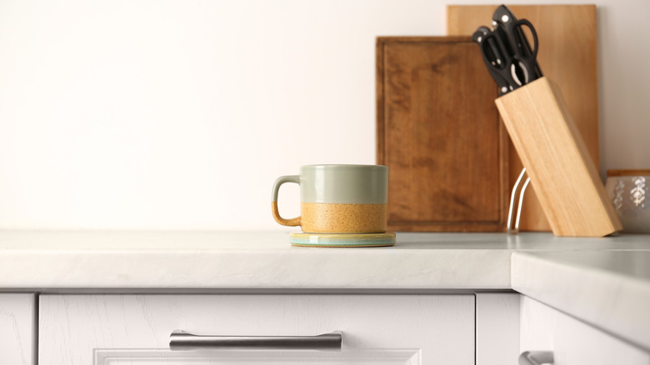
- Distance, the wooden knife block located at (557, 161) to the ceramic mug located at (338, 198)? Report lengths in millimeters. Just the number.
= 324
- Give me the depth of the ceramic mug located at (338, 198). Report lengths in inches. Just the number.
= 35.6
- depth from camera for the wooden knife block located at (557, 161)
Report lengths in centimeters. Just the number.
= 108.2
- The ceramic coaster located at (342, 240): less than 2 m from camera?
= yes
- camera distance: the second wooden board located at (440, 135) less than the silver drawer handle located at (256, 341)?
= no
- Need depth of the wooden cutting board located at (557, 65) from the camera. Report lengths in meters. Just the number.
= 1.238
